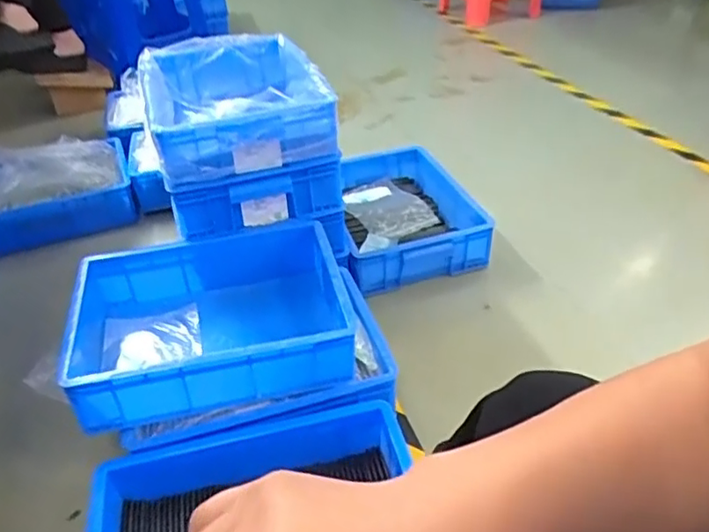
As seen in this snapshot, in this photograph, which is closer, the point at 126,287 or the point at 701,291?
the point at 126,287

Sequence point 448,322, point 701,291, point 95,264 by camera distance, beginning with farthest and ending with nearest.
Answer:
point 701,291 → point 448,322 → point 95,264

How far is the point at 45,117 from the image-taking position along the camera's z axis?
7.606 ft

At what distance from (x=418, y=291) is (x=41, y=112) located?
1776mm

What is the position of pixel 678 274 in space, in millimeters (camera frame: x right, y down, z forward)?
(733, 19, 1407)

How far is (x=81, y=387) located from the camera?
84.2cm

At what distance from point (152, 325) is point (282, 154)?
37.4 cm

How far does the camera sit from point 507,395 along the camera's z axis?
46.0 cm

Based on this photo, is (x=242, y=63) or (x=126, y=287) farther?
(x=242, y=63)

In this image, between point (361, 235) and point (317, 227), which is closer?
point (317, 227)

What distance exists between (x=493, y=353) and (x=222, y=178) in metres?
0.604

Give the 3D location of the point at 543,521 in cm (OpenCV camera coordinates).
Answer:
(8.6, 11.6, 28.2)

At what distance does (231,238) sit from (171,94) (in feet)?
1.386

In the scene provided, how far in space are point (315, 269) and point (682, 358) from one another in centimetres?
87.4

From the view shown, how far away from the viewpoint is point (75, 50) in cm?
243.8

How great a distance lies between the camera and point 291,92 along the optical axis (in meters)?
1.453

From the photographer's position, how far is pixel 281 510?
24.0 centimetres

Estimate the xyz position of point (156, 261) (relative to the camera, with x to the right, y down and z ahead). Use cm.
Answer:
(-34.9, -0.9, 109.4)

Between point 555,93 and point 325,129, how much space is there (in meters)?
1.707

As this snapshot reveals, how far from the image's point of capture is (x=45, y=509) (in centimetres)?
90.8

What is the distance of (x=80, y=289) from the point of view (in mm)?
1013

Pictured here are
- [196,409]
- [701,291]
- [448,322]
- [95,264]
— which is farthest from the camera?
[701,291]

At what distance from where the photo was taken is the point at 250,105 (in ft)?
4.566
